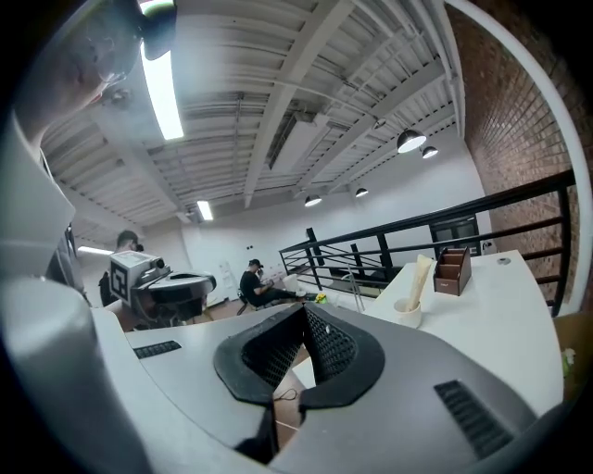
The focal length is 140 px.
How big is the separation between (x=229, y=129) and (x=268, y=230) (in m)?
3.470

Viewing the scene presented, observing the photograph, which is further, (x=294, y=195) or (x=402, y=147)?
(x=294, y=195)

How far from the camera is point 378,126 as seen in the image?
1812mm

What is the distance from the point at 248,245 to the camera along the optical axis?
14.722ft

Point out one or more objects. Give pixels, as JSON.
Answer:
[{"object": "wooden organiser", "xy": [453, 269]}]

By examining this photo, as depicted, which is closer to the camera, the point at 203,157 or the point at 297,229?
the point at 203,157

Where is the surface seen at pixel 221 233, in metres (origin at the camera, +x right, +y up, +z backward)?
(-2.635, 0.063, -4.163)

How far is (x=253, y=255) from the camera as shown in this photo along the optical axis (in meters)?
4.513

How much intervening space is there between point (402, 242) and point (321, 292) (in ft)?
15.995

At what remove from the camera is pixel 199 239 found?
376.4cm

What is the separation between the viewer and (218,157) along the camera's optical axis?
2.219 meters

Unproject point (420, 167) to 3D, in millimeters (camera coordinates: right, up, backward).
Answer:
(4246, 2501, -3910)

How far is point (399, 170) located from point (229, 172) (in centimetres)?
588.0

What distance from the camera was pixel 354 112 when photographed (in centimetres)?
204.9

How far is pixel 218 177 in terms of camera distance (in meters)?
2.821

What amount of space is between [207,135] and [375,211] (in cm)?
658.7

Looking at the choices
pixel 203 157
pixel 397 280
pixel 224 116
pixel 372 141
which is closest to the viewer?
pixel 397 280

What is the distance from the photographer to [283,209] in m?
5.165
